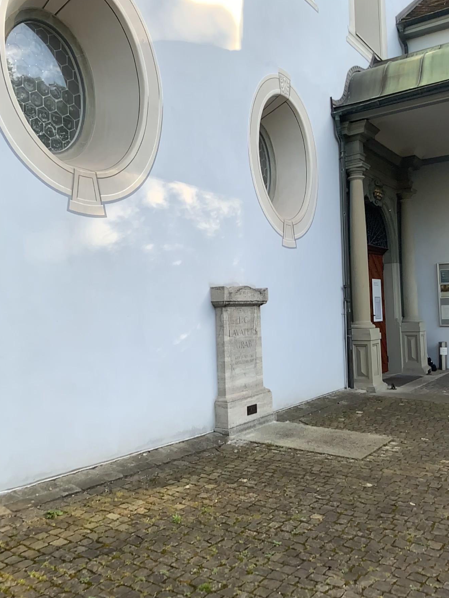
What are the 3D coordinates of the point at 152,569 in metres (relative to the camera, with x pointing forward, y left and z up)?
(2.81, 0.37, -1.39)

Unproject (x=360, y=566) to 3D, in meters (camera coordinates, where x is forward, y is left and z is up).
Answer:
(2.83, -0.70, -1.38)

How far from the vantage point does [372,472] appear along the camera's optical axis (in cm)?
440

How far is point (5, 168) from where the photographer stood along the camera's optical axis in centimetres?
383

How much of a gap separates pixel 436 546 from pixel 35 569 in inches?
86.0

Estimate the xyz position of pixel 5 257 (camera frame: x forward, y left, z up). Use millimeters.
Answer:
(3807, 1553, 296)

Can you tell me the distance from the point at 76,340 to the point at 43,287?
1.70 feet

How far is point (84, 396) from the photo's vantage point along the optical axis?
14.3 feet

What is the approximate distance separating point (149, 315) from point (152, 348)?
0.99 ft

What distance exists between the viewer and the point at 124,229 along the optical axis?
4798 mm

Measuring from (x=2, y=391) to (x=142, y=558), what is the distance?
156 centimetres

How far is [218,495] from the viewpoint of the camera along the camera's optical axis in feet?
12.7

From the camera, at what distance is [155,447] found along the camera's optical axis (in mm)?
4880

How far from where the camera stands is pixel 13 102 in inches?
154

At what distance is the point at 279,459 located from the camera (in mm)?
4761

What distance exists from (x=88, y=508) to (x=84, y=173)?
102 inches

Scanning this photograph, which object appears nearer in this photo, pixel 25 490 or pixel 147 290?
pixel 25 490

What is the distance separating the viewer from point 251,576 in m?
2.73

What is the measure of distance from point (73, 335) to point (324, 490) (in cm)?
225
